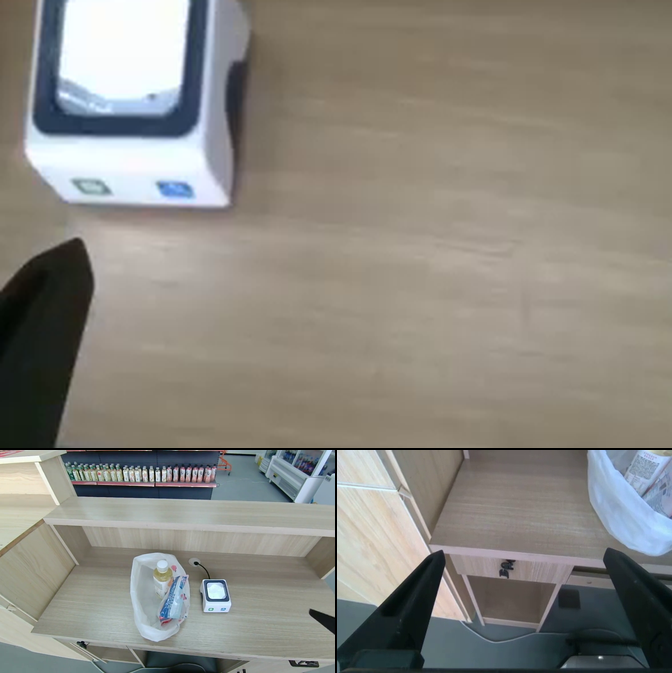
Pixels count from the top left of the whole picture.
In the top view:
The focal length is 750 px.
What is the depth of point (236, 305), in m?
0.400
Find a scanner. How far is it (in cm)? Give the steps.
Pixel: (131, 76)
Opposite edges: (32, 70), (244, 85)
Size in the image = √((244 − 32)² + (85 − 70)²) = 213 px
True size ≈ 10.8 cm
Distance = focal length × true size ÷ size in the image = 750 × 10.8 ÷ 213 = 38.0 cm
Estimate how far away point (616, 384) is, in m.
0.372
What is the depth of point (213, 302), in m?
0.402
